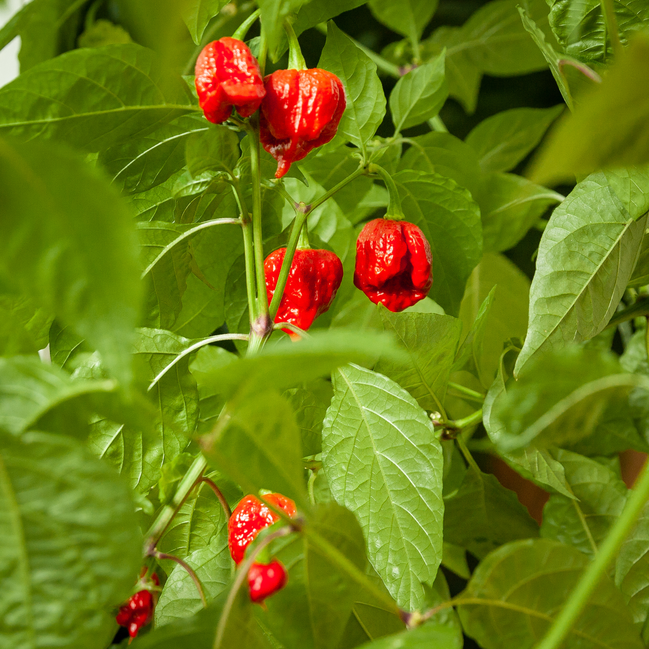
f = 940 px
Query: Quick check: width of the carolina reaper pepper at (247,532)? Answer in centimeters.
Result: 3
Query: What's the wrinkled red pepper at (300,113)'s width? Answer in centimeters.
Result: 3
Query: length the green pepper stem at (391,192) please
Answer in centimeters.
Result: 3
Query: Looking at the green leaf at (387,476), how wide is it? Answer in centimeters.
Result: 5
